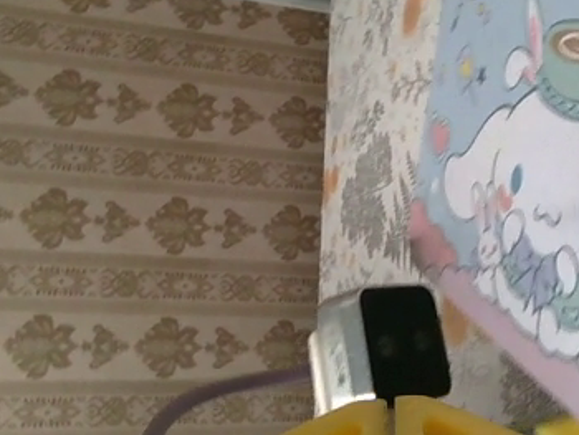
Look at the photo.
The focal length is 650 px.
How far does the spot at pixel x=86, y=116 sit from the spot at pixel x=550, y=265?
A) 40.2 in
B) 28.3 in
B)
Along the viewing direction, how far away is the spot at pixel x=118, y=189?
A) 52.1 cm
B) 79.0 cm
B)
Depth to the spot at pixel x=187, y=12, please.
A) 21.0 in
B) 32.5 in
B)
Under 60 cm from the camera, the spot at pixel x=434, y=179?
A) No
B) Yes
B)
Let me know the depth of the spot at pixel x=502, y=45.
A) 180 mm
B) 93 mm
A)
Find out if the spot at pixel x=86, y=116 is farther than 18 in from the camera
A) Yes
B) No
A)
